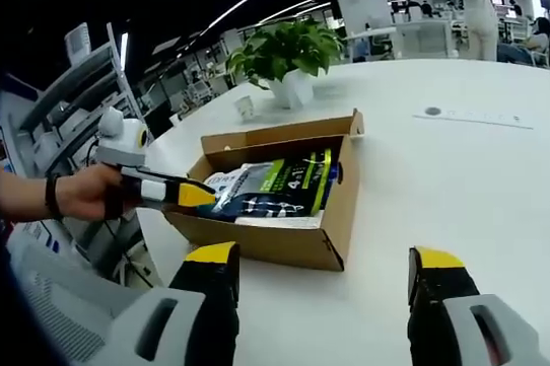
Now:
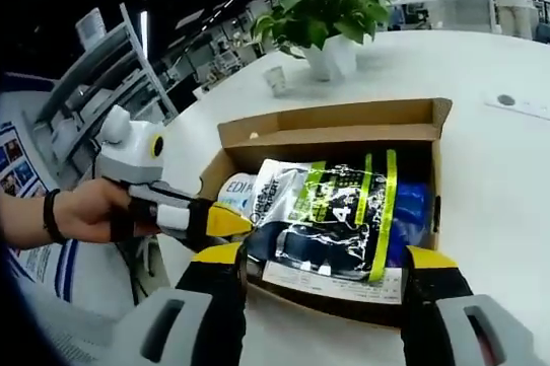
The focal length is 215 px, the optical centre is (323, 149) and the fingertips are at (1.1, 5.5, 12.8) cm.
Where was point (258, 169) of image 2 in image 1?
[231, 169]
